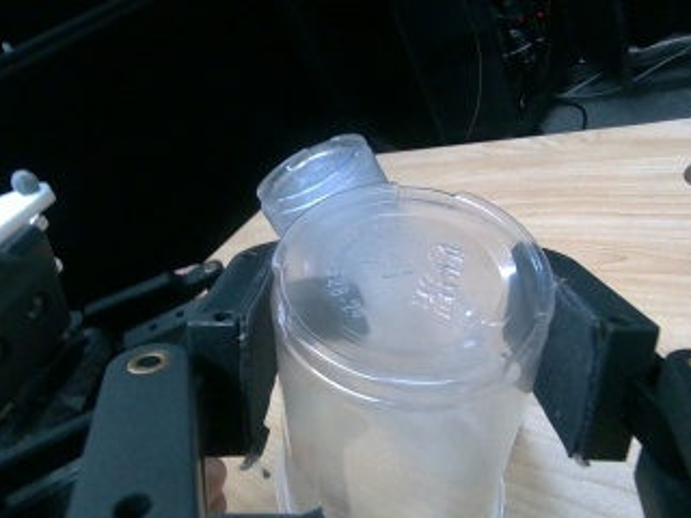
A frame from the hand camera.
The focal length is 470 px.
Taking depth into account, what's the distance between pixel 363,316 and pixel 5,93? (in m)
I get 1.035 m.
How far away does pixel 363,316 sit from the point where this was shot? (in m)
0.082 m, roughly.
Which one is less deep in the scene, pixel 489,316 or pixel 5,93?
It's pixel 489,316.
Depth estimate for pixel 160,208, please. (in m)
Approximately 1.090 m.
Camera distance of pixel 648,63? (in m)
Roughly 1.722 m from the viewpoint.
depth of pixel 372,50
(in m)
Roughly 1.534 m.
Please tell me the depth of pixel 437,91 as seen from the camera. (in m)
I'd say 1.552 m.
